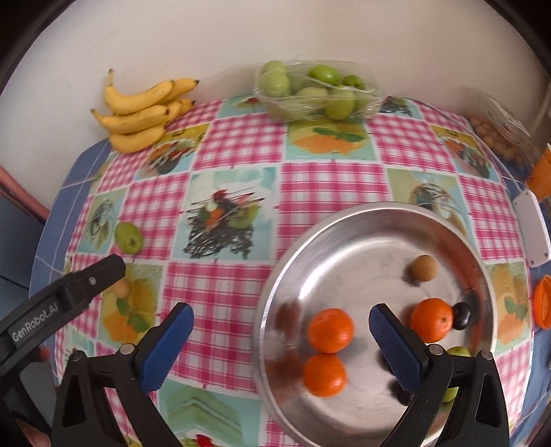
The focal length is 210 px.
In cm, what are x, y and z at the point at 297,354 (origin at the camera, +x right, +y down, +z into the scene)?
(1.5, 9.7, 16.4)

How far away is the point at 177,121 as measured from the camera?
0.335 metres

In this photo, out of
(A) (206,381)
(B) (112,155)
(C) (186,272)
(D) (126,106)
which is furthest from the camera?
(B) (112,155)

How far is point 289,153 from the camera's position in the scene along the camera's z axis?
24.9 cm

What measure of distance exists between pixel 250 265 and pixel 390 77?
1.336 ft

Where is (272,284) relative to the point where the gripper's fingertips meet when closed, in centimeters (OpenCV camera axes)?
(-0.6, -0.4, 3.1)

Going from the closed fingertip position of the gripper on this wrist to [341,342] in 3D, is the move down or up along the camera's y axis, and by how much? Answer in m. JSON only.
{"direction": "down", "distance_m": 0.038}

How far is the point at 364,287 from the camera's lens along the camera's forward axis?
180mm

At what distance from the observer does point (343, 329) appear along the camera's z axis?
141 mm

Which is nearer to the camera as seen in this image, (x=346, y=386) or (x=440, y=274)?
(x=346, y=386)

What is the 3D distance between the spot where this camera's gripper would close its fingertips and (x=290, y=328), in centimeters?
5.6

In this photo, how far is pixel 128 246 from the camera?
204 millimetres

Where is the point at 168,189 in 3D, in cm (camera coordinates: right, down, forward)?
(-15.4, -7.3, 25.8)

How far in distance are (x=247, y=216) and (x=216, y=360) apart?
0.496 feet

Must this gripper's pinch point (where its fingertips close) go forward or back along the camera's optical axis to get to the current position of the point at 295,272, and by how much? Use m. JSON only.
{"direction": "forward", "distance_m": 0.043}

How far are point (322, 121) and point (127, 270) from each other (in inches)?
13.49

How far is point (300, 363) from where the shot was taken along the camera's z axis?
0.160m

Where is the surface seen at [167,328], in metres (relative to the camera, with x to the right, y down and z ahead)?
(-0.051, 0.039, 0.080)

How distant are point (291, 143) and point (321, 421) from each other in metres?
0.311

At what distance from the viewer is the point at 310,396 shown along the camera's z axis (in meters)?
0.147

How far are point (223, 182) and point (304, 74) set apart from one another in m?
0.208

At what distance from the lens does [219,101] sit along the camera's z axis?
337 mm

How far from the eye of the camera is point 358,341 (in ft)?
0.535

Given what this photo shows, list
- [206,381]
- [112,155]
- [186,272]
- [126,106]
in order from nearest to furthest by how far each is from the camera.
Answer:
[206,381]
[186,272]
[126,106]
[112,155]

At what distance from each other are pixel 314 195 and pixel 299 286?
0.101m

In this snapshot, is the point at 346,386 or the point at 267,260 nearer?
the point at 346,386
